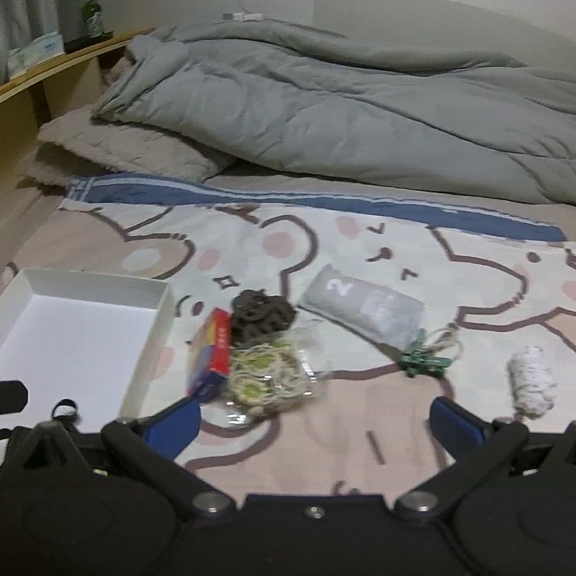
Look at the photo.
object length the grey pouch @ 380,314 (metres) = 0.140
